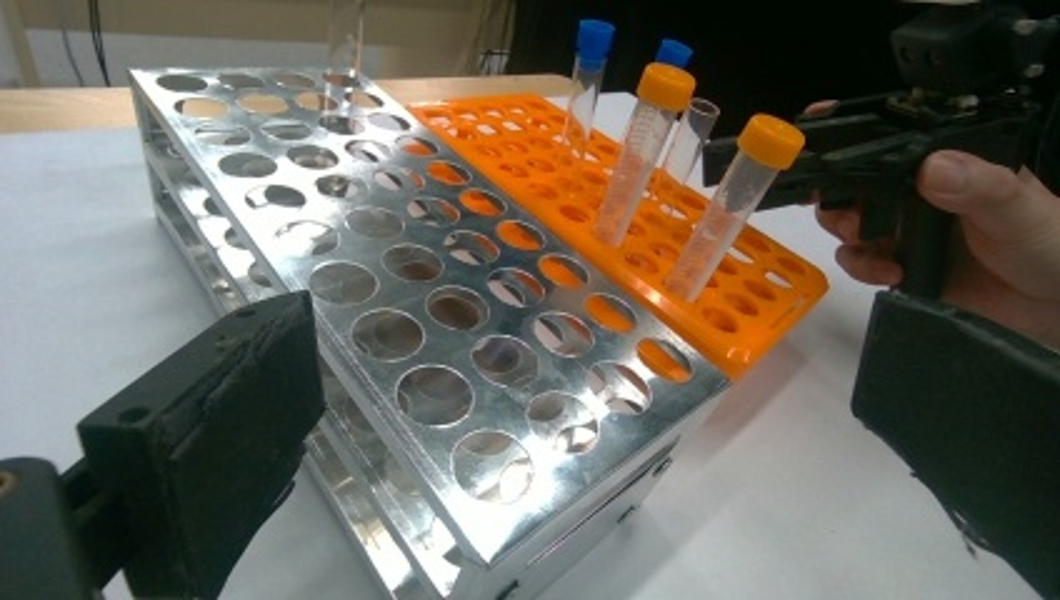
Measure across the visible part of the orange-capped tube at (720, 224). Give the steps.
Physical size ≈ 8.0 cm
Opposite edges: (680, 293), (782, 122)
Apparent size = √((782 − 680)² + (293 − 122)²) = 199 px
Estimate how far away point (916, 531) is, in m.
0.240
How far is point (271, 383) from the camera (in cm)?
7.3
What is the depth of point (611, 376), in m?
0.157
